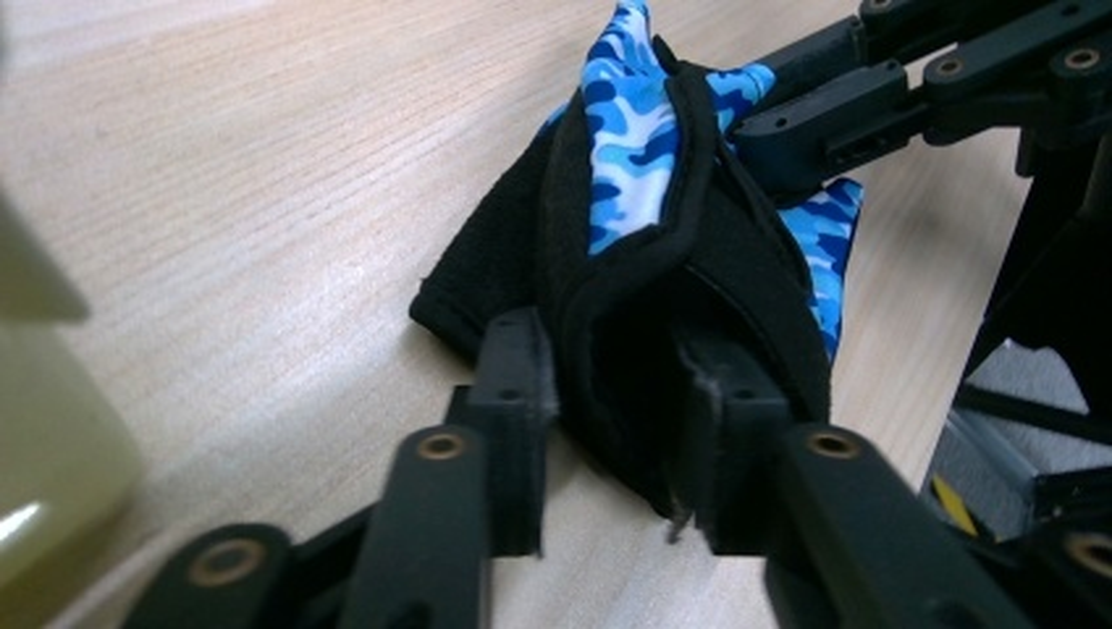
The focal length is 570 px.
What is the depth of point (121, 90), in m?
0.104
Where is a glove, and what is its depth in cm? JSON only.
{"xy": [622, 229], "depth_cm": 8.4}
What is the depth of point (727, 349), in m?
0.081
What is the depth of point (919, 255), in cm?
19.2
